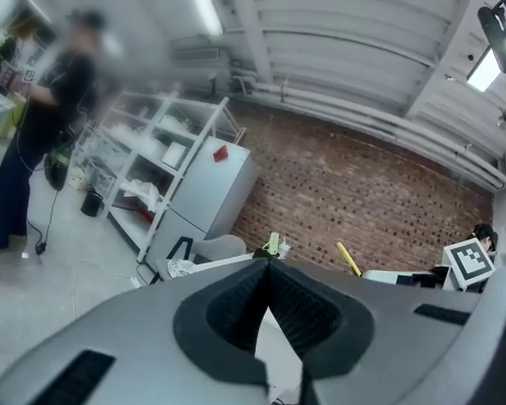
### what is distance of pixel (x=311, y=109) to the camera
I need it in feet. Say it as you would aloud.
Six feet.

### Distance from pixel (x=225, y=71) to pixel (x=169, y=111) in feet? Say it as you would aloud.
Four feet.

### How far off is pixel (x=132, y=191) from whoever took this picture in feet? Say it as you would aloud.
Five feet.

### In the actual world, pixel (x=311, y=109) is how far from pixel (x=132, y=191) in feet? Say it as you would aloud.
Eight feet.

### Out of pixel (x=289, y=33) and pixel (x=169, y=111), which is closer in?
Pixel (x=289, y=33).

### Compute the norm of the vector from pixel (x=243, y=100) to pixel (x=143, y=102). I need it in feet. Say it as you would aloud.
Six feet.

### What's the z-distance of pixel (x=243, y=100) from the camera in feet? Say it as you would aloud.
Eight feet.

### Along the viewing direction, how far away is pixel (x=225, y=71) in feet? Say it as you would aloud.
Six feet.

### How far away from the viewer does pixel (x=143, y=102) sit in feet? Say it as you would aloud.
Eight feet.

